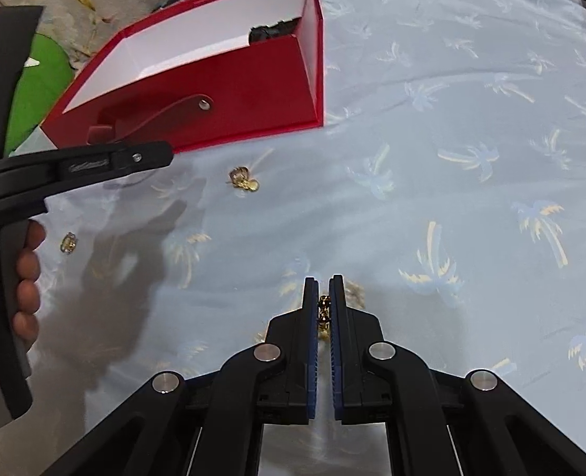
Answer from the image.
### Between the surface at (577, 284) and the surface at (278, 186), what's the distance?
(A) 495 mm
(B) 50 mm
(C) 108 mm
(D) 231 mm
D

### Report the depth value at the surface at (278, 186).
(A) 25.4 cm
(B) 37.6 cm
A

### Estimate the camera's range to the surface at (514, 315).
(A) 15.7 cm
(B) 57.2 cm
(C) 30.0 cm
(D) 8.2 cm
A

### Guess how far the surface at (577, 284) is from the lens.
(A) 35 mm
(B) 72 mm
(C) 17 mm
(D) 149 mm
D

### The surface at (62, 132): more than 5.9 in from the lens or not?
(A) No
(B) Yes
B

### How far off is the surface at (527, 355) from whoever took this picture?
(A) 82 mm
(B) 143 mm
B

